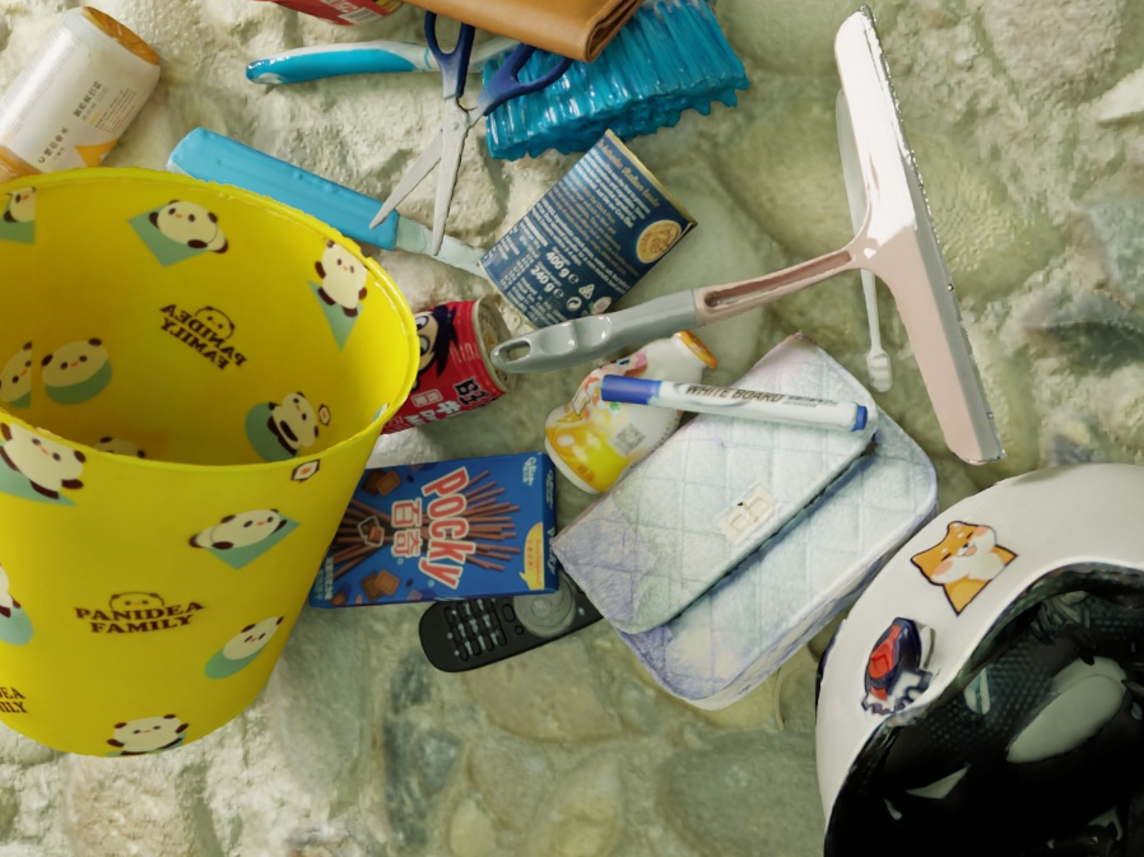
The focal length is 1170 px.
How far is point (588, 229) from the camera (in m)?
0.65
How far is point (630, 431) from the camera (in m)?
0.66
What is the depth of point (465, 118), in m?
0.67
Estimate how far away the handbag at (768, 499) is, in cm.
64.4
